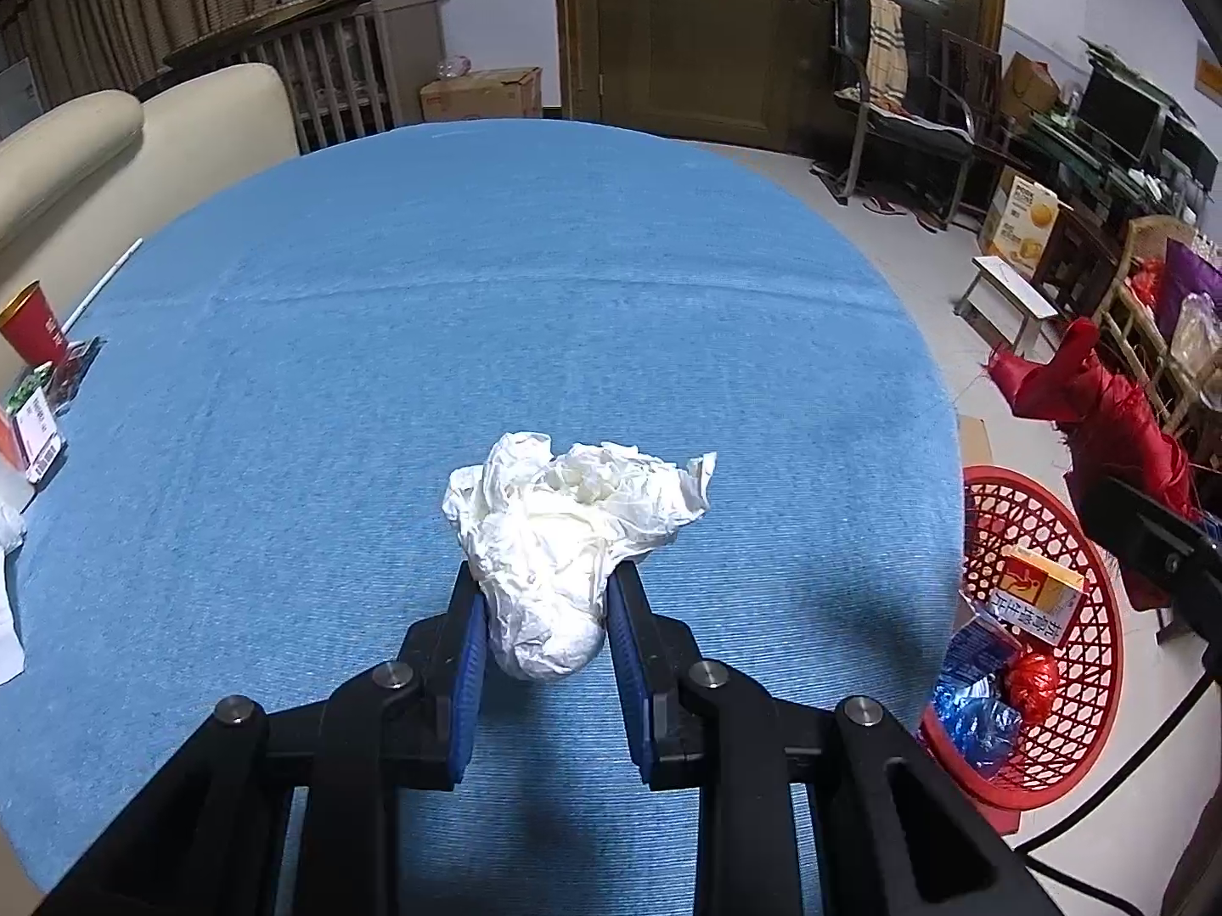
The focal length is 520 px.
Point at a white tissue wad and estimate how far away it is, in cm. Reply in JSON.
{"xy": [544, 529], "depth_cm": 12.0}
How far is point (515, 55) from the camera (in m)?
1.950
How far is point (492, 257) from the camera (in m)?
0.366
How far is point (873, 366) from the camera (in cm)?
27.2
